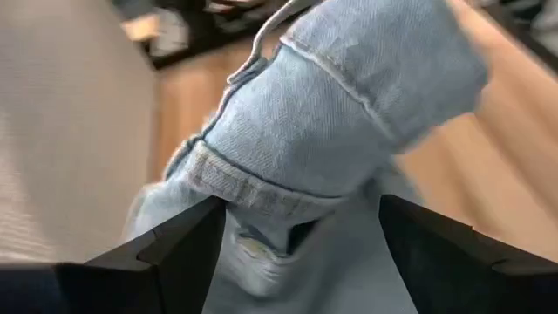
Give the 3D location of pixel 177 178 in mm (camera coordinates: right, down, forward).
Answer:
(-40, 7, 109)

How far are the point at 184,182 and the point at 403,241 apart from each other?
7.9 centimetres

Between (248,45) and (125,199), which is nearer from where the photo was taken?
(125,199)

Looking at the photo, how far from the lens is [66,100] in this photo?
22.5 centimetres

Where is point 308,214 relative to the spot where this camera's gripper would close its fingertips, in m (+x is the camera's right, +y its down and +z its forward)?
(0.001, 0.003, 0.005)

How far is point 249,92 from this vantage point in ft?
0.353

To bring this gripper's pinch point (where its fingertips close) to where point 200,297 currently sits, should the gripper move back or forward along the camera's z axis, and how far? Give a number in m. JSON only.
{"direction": "back", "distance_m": 0.027}

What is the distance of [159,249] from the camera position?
6.3 cm

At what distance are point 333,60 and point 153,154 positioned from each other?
11.96 inches

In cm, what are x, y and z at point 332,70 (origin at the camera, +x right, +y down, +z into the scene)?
(1.8, -3.2, 10.0)

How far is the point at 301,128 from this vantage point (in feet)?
0.334

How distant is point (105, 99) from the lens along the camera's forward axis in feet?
0.901

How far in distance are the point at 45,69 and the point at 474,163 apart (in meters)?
0.376

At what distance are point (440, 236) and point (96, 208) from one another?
0.250m

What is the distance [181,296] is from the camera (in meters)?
0.069

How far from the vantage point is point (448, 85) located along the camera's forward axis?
0.352ft

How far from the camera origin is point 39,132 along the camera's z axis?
194mm

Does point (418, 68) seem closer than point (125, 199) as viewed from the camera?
Yes

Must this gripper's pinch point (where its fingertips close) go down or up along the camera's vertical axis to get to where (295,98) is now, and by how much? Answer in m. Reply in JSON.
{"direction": "up", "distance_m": 0.041}

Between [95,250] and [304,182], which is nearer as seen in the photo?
[304,182]

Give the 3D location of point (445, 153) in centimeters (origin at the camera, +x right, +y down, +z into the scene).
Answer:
(16.5, -0.5, 28.3)

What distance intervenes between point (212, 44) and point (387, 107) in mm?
394

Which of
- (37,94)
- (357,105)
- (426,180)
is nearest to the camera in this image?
(357,105)

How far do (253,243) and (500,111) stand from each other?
1.006ft

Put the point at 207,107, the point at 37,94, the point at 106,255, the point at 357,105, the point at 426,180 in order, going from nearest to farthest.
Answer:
the point at 106,255 → the point at 357,105 → the point at 37,94 → the point at 426,180 → the point at 207,107

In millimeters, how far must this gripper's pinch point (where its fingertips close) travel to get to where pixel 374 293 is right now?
136

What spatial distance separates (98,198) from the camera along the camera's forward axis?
0.235 metres
